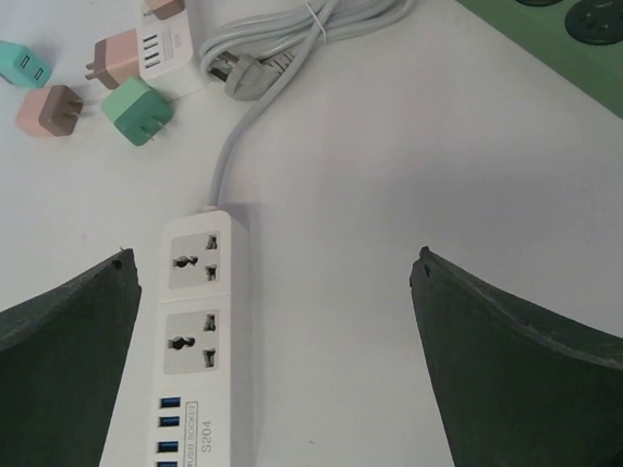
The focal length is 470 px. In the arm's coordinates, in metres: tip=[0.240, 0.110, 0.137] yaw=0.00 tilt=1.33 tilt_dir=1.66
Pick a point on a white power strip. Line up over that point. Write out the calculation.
White power strip: at (200, 437)
Going straight down, the gripper lands at: (353, 330)
Error right in the image: about -0.077 m
Error up in the image: about -0.056 m
Image right, in the arm's axes = (cos(yaw), sin(yaw)) = (cos(0.00), sin(0.00)) = (1.000, 0.000)
Image up, in the arm's axes = (-sin(yaw), cos(yaw)) = (0.000, 1.000)
Move = error right * image right + error up * image up = -0.077 * (1.000, 0.000) + (-0.056) * (0.000, 1.000) = (-0.077, -0.056) m
New position = tip + move = (0.240, 0.110) + (-0.077, -0.056) = (0.163, 0.054) m
Length of the move = sqrt((-0.077)^2 + (-0.056)^2) = 0.095 m
Already lined up (within 0.02 m)? 0.095 >= 0.02, so no
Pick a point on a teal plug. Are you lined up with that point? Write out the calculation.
Teal plug: at (9, 58)
Going straight down, the gripper lands at: (353, 330)
Error right in the image: about -0.297 m
Error up in the image: about 0.255 m
Image right, in the arm's axes = (cos(yaw), sin(yaw)) = (cos(0.00), sin(0.00)) = (1.000, 0.000)
Image up, in the arm's axes = (-sin(yaw), cos(yaw)) = (0.000, 1.000)
Move = error right * image right + error up * image up = -0.297 * (1.000, 0.000) + 0.255 * (0.000, 1.000) = (-0.297, 0.255) m
New position = tip + move = (0.240, 0.110) + (-0.297, 0.255) = (-0.057, 0.365) m
Length of the move = sqrt((-0.297)^2 + 0.255^2) = 0.391 m
Lined up (within 0.02 m)? 0.391 >= 0.02, so no
